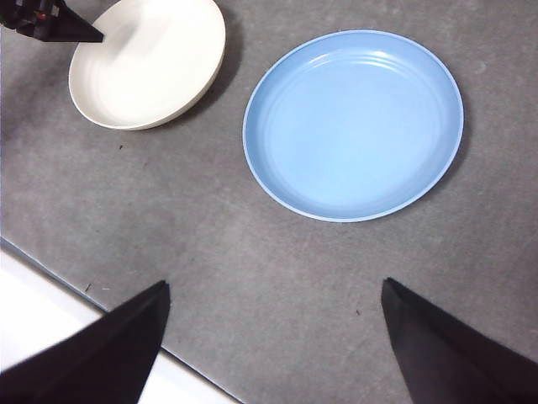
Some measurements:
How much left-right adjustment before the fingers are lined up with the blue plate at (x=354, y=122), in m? 0.077 meters right
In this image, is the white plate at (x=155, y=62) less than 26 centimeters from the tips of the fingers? nope
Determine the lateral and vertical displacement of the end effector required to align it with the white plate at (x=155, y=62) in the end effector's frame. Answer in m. 0.145 meters left, 0.061 meters up
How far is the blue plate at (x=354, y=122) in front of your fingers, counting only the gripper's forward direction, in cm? 27.0 centimeters
